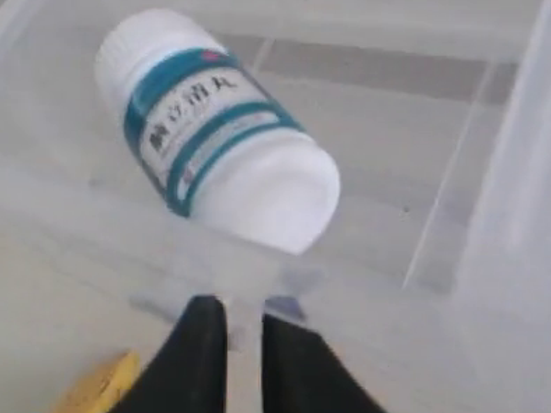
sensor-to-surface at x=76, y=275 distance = 16.5 inches.
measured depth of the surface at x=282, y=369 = 3.8 inches.
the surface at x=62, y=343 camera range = 15.5 inches.
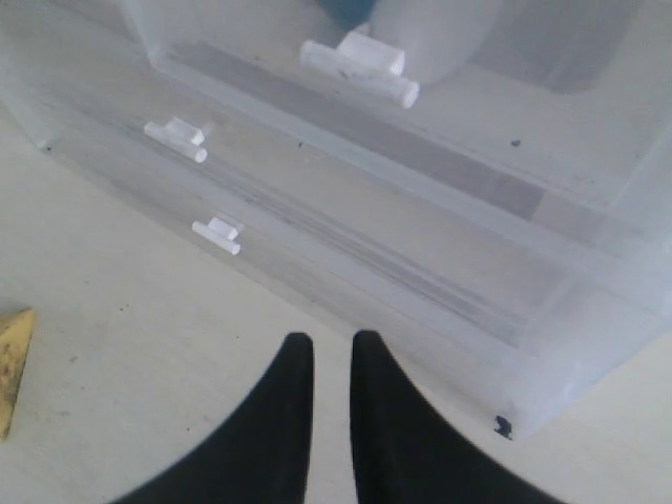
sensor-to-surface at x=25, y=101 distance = 12.7 inches.
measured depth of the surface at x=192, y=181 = 10.3 inches.
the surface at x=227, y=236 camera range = 10.9 inches.
